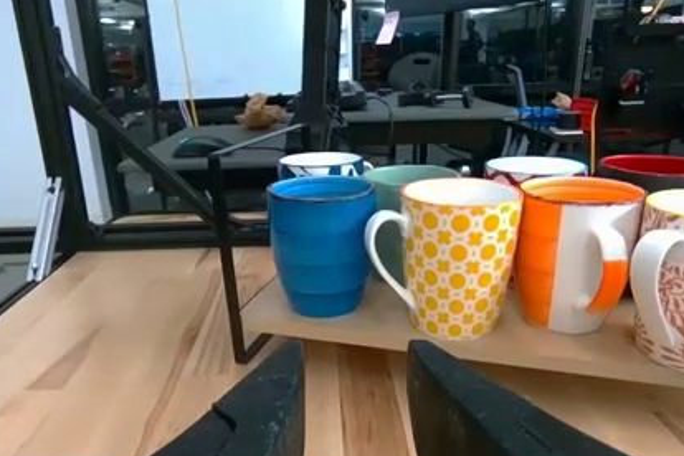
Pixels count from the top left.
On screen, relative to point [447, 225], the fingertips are lower.
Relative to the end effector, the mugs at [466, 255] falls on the right.
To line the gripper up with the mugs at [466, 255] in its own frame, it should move 9.3 centimetres right and 6.1 centimetres down.
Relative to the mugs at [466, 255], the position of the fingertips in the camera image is lower.
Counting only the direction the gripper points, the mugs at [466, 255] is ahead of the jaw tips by 24.7 centimetres.
